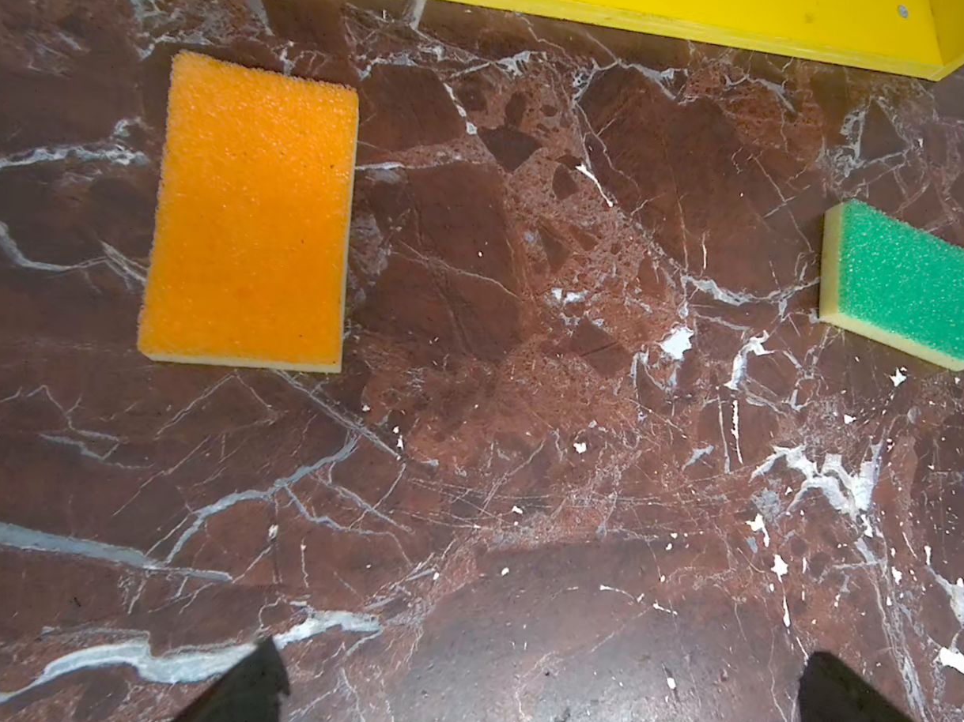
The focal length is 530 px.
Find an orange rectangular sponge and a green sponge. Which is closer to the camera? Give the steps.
Orange rectangular sponge: pixel (258, 161), depth ~ 21.6 cm
Green sponge: pixel (901, 283), depth ~ 31.7 cm
Comparison: 21.6 < 31.7
Answer: orange rectangular sponge
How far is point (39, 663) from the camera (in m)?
0.19
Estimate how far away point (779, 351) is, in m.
0.31
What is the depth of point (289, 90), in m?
0.22
